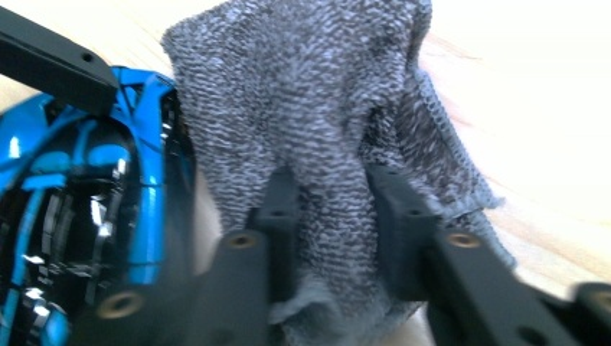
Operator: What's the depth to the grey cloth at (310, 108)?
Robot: Close to 0.081m.
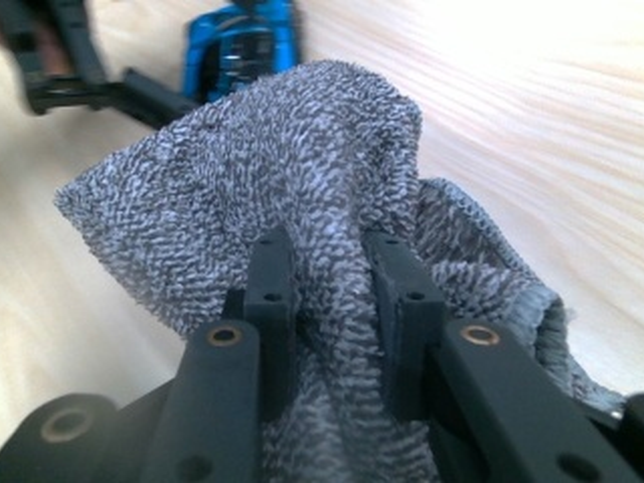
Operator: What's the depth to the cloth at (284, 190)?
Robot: Close to 0.096m.
